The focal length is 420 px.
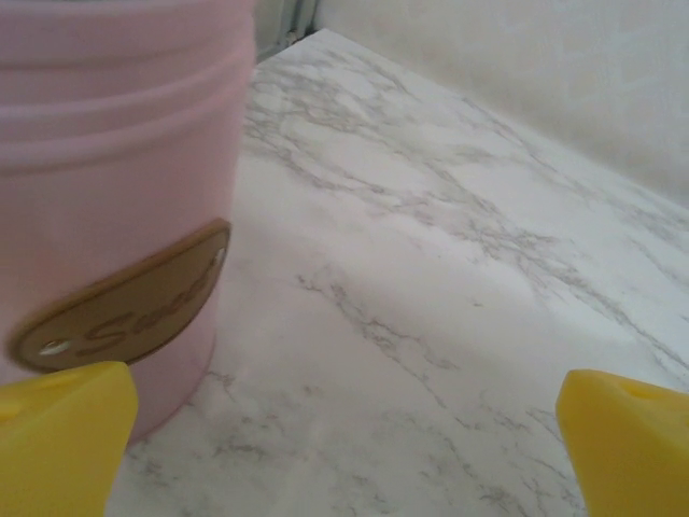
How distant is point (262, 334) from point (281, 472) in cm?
6.2

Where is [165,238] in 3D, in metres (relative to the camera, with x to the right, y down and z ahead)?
(-0.038, -0.004, 0.089)

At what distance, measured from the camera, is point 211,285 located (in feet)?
0.407

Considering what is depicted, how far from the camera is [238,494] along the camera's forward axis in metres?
0.157

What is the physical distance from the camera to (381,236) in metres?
0.273

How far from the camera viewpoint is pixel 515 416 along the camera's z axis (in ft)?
0.703

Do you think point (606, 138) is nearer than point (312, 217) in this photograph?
No

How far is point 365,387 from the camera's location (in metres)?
0.201

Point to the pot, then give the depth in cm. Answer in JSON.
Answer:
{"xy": [109, 194], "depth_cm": 7.0}

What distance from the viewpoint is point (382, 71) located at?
437mm

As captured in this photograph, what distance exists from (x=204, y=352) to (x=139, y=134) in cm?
11.9

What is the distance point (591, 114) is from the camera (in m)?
0.444

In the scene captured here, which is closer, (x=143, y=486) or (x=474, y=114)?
(x=143, y=486)

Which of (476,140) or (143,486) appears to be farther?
(476,140)

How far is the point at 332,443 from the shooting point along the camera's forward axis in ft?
0.591

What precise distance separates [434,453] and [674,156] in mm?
437

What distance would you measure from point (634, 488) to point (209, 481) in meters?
0.140

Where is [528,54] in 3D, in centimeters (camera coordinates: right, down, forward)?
(19.3, -21.1, 43.5)
